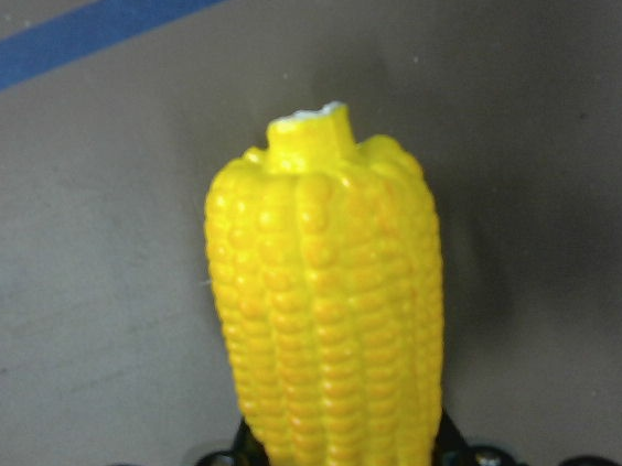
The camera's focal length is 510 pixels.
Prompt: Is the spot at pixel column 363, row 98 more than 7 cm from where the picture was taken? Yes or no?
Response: yes

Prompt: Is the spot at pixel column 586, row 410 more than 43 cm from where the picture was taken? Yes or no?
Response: no

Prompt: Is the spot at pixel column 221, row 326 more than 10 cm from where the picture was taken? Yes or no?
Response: yes

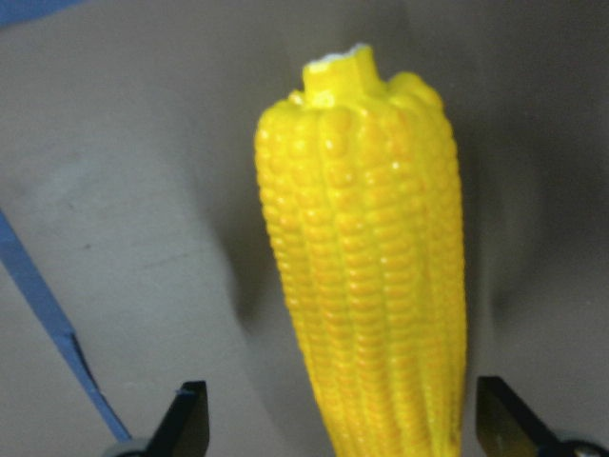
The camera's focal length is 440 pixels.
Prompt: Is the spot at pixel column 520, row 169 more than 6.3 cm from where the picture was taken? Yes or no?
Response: yes

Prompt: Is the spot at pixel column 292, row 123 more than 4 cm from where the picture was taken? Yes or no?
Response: yes

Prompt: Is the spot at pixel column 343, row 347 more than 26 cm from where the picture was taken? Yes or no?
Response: no

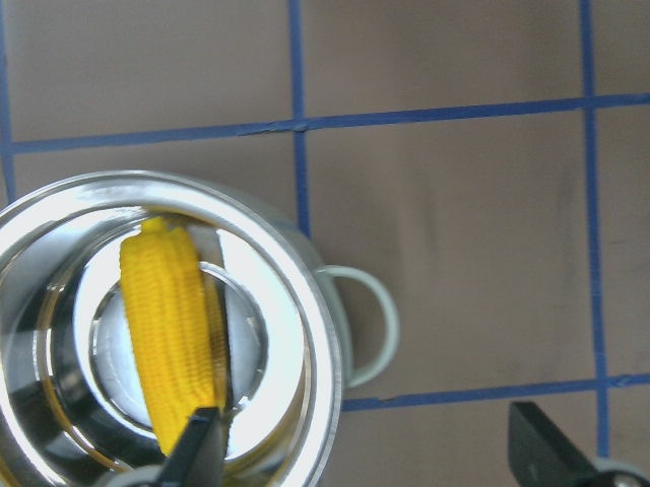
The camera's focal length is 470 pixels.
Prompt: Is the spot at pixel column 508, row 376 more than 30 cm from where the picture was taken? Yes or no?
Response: yes

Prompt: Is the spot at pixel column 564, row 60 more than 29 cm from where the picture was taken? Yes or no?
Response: yes

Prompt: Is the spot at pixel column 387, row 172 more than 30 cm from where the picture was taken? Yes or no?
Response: yes

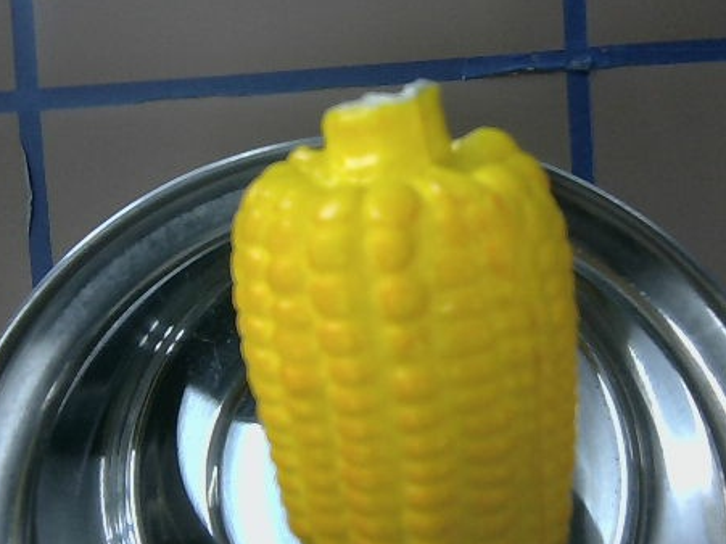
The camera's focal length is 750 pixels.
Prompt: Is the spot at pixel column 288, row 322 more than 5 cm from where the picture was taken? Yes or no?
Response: yes

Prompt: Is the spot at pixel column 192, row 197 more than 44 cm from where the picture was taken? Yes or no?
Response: no

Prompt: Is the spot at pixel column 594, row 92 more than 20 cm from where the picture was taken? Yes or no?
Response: yes

